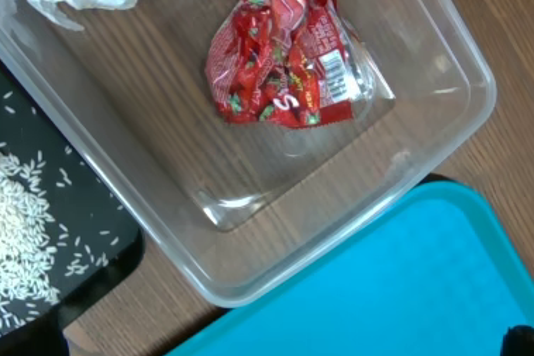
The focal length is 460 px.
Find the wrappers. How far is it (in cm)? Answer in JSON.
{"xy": [282, 56], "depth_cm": 28.5}
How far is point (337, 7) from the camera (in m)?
0.31
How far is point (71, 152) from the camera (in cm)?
29.4
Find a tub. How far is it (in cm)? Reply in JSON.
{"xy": [469, 61], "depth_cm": 23.2}
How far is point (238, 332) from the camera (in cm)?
32.9
